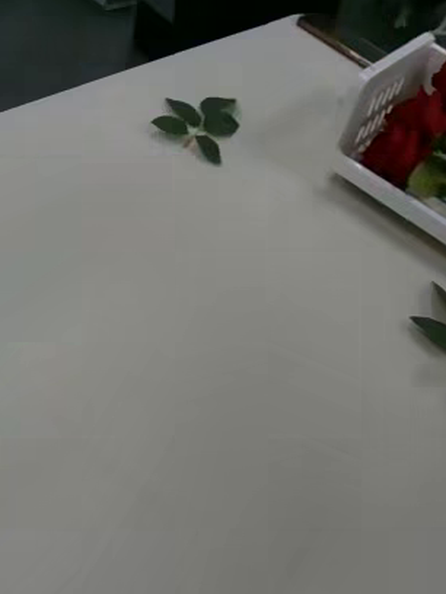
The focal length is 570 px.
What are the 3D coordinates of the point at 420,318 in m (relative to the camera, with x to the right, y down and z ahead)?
(0.203, 0.022, 0.581)

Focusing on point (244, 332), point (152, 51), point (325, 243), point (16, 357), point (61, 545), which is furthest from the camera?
point (152, 51)

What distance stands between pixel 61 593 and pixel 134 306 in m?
0.240

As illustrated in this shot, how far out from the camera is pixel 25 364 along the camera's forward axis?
43.4cm

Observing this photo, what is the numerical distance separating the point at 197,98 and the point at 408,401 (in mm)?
476

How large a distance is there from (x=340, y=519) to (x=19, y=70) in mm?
2046

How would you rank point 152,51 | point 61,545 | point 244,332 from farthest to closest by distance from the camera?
1. point 152,51
2. point 244,332
3. point 61,545

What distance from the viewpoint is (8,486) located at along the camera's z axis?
14.52 inches

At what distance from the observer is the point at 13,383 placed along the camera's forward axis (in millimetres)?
421

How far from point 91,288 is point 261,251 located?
0.185 m

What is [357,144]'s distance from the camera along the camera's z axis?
739 millimetres

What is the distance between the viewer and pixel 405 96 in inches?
31.97

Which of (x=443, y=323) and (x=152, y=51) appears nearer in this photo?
(x=443, y=323)

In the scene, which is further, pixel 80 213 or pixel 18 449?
pixel 80 213

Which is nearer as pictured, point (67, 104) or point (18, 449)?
point (18, 449)

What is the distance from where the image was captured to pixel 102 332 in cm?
47.3

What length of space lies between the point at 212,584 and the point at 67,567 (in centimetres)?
9.3

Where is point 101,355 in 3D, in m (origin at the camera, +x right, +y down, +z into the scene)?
(-0.097, 0.048, 0.457)

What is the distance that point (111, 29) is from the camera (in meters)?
2.419

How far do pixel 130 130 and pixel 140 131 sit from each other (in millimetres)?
12

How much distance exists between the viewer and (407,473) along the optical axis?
0.460 metres

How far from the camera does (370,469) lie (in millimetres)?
453

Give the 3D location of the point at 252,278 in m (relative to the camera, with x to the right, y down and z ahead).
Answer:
(0.030, -0.017, 0.566)
